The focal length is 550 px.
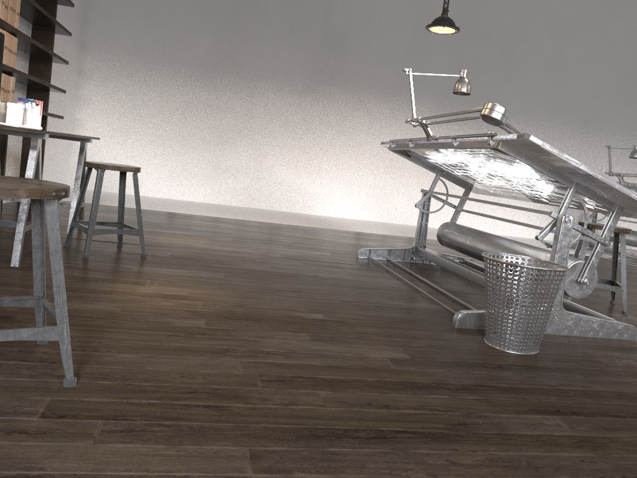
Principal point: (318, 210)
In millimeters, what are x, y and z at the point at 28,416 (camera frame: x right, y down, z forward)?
(-674, 479, 1280)

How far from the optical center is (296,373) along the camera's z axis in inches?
68.9

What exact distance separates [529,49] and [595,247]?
5.96m

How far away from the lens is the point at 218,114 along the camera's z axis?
716cm

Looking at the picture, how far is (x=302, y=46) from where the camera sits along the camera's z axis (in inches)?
286

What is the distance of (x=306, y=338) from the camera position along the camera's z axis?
83.4 inches

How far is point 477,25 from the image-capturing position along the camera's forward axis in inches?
303

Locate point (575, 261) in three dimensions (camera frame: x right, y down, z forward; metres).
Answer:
(1.28, 0.26, 2.75)

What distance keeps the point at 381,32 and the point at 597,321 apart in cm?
562

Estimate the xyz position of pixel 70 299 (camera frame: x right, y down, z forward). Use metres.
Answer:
(-1.00, 0.36, 2.22)

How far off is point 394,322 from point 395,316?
0.35 feet

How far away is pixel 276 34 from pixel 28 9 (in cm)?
342

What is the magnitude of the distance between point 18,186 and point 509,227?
7.66m

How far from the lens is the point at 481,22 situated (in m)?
7.71

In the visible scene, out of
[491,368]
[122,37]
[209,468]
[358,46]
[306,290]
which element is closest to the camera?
[209,468]

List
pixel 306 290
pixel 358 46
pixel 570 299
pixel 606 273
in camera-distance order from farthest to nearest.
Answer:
pixel 358 46 → pixel 606 273 → pixel 570 299 → pixel 306 290

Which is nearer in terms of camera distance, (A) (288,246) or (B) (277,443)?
(B) (277,443)

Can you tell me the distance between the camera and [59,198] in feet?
4.73

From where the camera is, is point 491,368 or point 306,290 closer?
point 491,368

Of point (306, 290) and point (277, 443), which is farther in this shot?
point (306, 290)

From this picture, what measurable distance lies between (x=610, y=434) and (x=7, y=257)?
2.75 meters

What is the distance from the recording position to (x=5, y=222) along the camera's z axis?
2.76 meters

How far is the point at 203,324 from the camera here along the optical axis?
2.13 metres
